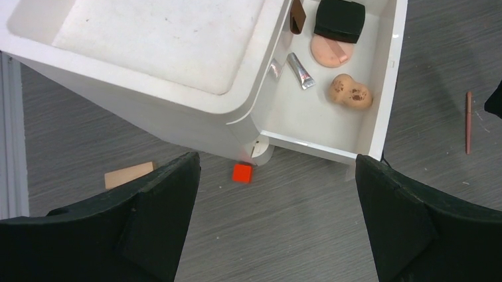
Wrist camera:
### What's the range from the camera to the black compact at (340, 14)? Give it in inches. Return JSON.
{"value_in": 15.4}

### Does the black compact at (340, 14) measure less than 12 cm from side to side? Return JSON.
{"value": true}

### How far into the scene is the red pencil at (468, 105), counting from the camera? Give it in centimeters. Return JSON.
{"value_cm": 46.3}

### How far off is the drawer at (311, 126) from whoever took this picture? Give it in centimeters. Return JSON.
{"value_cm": 37.7}

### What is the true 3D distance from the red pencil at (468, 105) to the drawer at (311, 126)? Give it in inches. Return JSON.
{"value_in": 11.0}

